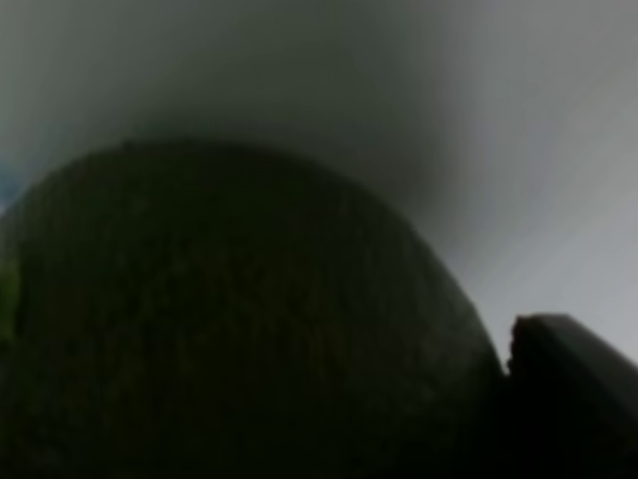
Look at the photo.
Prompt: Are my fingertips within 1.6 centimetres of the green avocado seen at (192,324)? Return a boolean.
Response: false

